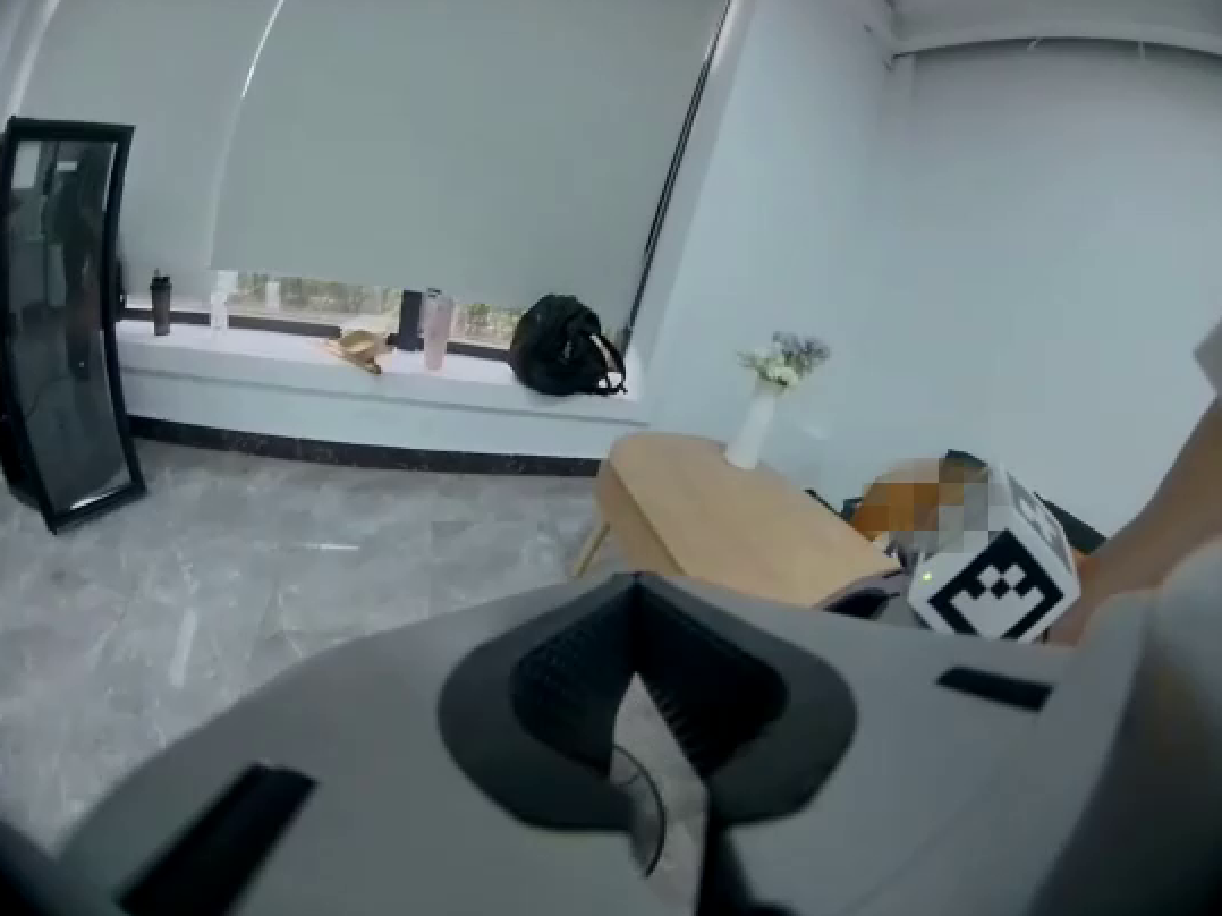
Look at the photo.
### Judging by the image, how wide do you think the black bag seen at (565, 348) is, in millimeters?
374 mm

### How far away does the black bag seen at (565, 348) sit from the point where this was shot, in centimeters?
108.9 cm

